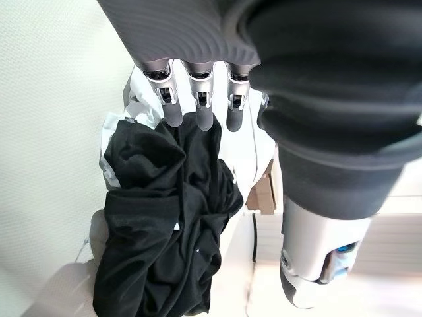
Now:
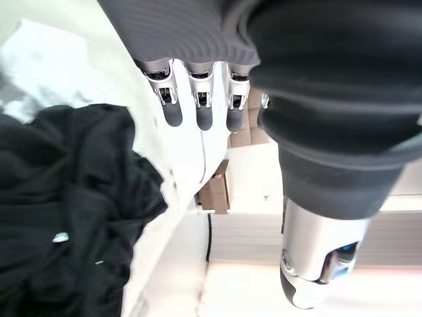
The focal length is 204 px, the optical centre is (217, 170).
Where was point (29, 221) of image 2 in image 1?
[159, 211]
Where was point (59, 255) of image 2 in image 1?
[174, 242]
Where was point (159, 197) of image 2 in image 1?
[238, 193]
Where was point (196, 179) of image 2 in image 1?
[251, 179]
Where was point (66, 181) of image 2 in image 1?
[181, 178]
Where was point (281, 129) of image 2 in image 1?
on the gripper
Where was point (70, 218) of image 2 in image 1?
[183, 209]
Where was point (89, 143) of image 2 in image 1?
[192, 146]
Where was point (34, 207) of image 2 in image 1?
[162, 200]
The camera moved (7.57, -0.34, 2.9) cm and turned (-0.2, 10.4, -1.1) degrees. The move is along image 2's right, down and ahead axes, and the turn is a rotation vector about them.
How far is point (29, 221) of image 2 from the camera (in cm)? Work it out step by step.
Match in image 1: (159, 211)
Lens distortion: small
Corrected for the turn = (159, 211) rotated by (0.2, -10.4, 1.1) degrees = (116, 212)
Disparity in x = 116 - 29 = 87 px
Pixels from centre = 116 - 217 = -101 px
Depth = (focal length * move right - pixels from centre * move ahead) / disparity = (204 * 7.57 - (-101) * 2.9) / 87 = (1544.28 - (-292.9)) / 87 = 1837.18 / 87 = 21.1 cm
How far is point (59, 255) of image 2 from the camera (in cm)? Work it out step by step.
Match in image 1: (174, 242)
Lens distortion: small
Corrected for the turn = (174, 242) rotated by (0.2, -10.4, 1.1) degrees = (132, 244)
Disparity in x = 132 - 59 = 73 px
Pixels from centre = 132 - 217 = -85 px
Depth = (focal length * move right - pixels from centre * move ahead) / disparity = (204 * 7.57 - (-85) * 2.9) / 73 = (1544.28 - (-246.5)) / 73 = 1790.78 / 73 = 24.5 cm
